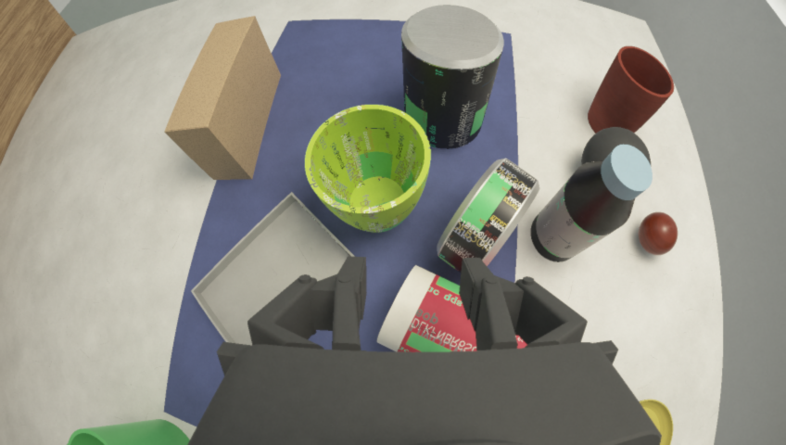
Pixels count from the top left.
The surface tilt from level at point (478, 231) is 37 deg.
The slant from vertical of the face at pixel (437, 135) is 0 deg.
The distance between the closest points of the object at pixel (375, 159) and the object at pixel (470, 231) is 1.0 inches.
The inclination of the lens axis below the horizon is 70 deg.
